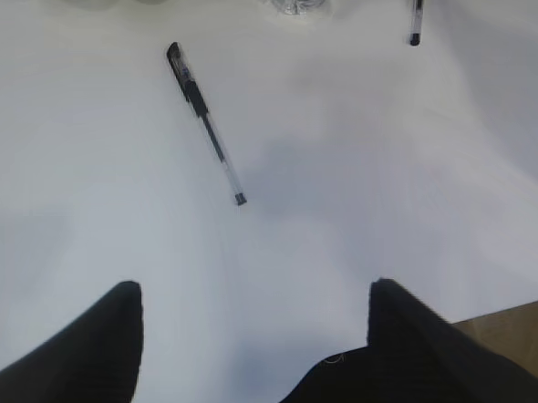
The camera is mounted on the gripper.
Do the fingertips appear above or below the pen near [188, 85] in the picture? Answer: Below.
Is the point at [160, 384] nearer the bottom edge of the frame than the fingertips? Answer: Yes.
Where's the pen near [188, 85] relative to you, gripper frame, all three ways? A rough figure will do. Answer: 55mm to the left, then 22mm up, then 286mm forward.
